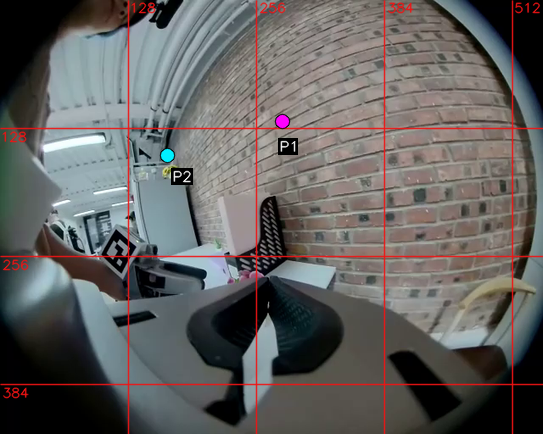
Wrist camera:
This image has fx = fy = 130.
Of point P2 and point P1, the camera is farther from point P2.
